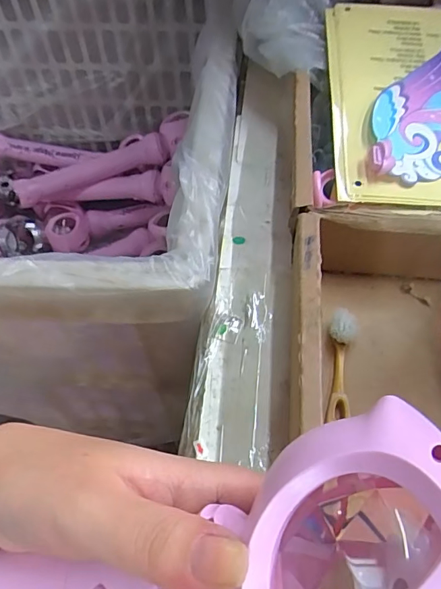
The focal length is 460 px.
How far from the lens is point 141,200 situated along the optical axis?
83.2cm

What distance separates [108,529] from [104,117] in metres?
0.84

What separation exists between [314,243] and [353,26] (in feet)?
0.83

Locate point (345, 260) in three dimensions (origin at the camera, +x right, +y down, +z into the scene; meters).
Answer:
(0.087, -0.023, 0.323)

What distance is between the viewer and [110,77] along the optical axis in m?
0.80

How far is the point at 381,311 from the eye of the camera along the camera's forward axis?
311mm

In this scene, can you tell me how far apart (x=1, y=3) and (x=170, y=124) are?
0.29 m

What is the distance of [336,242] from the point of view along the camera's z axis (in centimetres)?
31.2

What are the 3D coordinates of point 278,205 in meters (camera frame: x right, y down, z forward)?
(0.047, -0.072, 0.383)

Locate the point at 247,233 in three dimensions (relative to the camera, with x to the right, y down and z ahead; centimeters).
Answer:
(2.1, -4.7, 36.3)

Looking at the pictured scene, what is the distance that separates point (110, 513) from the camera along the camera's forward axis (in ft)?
0.45

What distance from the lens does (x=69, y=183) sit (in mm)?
810

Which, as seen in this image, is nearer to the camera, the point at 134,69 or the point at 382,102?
the point at 382,102

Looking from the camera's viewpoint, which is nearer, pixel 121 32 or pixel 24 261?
pixel 24 261

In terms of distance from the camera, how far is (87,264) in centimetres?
30.8

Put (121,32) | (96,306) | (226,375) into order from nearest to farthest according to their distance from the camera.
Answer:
1. (226,375)
2. (96,306)
3. (121,32)

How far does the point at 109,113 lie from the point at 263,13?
495mm

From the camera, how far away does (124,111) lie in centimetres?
85.1

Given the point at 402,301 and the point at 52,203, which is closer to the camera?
the point at 402,301

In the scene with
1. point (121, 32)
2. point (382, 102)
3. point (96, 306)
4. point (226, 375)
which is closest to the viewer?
point (226, 375)

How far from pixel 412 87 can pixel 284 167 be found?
11.5cm

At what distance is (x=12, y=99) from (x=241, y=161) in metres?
0.62

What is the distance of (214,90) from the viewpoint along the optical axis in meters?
0.43
